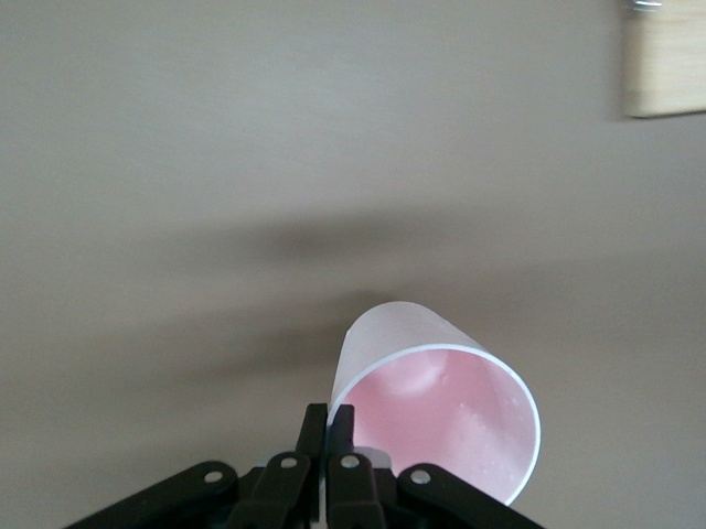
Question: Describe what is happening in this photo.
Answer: A black gripper at the bottom of the photo holds a tilted cup by its rim, with the open end facing the camera. Behind it is a plain greyish surface with soft, blurry shadows. Part of a pale, wood-like object shows in the top right corner.

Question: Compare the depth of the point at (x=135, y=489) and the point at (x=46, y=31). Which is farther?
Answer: The point at (x=135, y=489)

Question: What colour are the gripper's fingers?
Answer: The gripper's fingers are black.

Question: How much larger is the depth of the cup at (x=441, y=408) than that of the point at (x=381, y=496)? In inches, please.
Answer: 3.9 inches

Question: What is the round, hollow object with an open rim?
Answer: A cup

